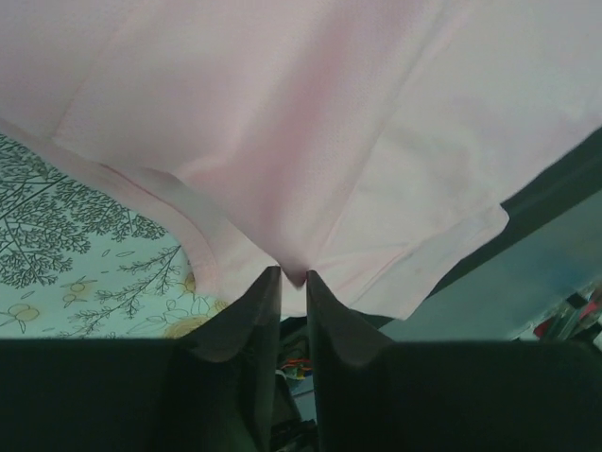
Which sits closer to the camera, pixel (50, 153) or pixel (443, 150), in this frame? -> pixel (50, 153)
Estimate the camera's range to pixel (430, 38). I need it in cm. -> about 18.3 centimetres
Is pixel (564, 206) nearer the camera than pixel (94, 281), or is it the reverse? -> pixel (94, 281)
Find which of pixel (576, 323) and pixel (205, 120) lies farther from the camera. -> pixel (576, 323)
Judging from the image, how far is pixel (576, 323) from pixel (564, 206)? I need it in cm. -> about 53.4 centimetres
